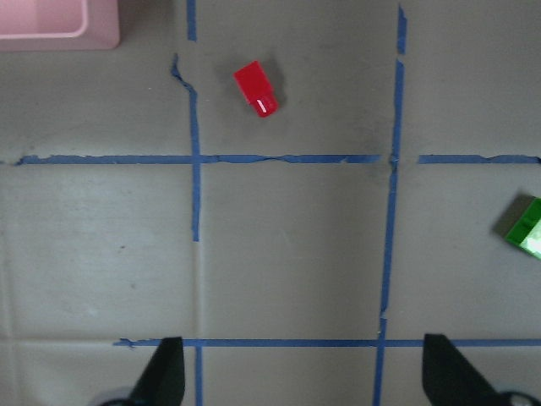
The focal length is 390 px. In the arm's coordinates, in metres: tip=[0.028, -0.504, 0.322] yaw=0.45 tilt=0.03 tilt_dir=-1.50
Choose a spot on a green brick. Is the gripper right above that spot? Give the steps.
Green brick: pixel (525, 234)
Where the gripper would land: (285, 219)
Offset right in the image ≈ 0.285 m
Offset up in the image ≈ -0.020 m
Image right, in the arm's axes = (cos(yaw), sin(yaw)) = (cos(0.45), sin(0.45)) = (0.900, 0.435)
Image up, in the arm's axes = (-sin(yaw), cos(yaw)) = (-0.435, 0.900)
Move = offset right × image right + offset up × image up = 0.285 × (0.900, 0.435) + (-0.020) × (-0.435, 0.900) = (0.265, 0.106) m
Target = tip + move = (0.028, -0.504) + (0.265, 0.106) = (0.293, -0.398) m
Length of the move = √(0.265² + 0.106²) = 0.285 m
Lined up (within 0.02 m)? 0.285 ≥ 0.02, so no
